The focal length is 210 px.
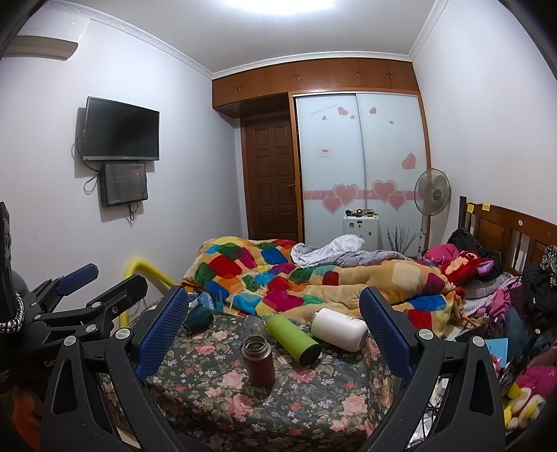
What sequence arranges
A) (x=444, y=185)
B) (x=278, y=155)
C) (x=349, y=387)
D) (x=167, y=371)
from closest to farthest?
(x=349, y=387) < (x=167, y=371) < (x=444, y=185) < (x=278, y=155)

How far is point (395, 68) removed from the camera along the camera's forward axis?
168.3 centimetres

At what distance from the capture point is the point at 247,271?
1.141 meters

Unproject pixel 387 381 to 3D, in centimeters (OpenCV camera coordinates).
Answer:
(25.5, 33.2, 33.2)

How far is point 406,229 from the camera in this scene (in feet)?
6.836

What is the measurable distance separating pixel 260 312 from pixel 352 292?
385mm

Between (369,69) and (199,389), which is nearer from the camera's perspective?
(199,389)

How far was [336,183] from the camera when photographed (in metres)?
2.281

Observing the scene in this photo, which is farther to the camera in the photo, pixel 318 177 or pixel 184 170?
pixel 318 177

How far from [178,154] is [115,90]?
0.961 meters

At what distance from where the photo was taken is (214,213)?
2635 mm

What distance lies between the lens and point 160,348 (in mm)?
89

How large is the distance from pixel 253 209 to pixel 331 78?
7.172ft

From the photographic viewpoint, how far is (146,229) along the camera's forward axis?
5.080 feet

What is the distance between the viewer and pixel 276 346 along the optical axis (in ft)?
1.698

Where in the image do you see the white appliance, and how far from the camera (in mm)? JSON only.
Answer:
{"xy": [360, 228], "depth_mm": 1956}

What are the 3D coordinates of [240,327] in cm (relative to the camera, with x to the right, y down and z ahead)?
(-9.7, 29.9, 60.8)

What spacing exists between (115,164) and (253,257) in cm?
115.0
